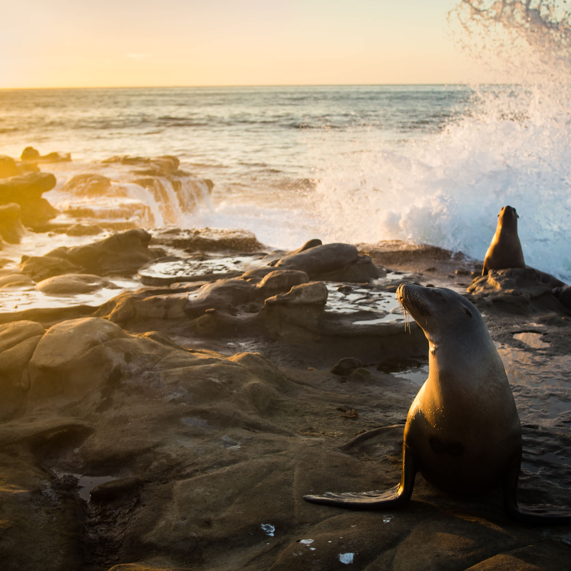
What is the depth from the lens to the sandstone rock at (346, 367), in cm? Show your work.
Edges: (335, 374), (357, 358)
Real size parallel to the image plane: about 28.0 cm
Size in pixels = sqrt((357 - 335)^2 + (374 - 358)^2) = 27 px
Focal length: about 530 px
Distance = focal length * real size / size in pixels = 530 * 28.0 / 27 = 549.6 cm
